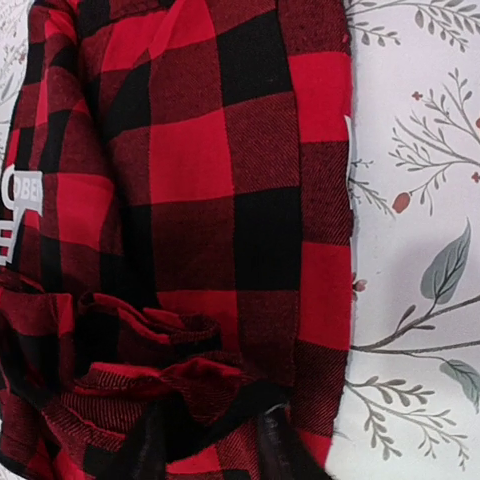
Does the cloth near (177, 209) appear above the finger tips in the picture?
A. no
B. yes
B.
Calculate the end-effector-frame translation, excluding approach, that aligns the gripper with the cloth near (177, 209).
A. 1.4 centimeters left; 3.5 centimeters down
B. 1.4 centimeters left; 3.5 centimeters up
B.
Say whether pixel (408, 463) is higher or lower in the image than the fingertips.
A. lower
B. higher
A.
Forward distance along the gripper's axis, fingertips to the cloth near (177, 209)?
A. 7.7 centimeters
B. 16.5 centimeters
A.
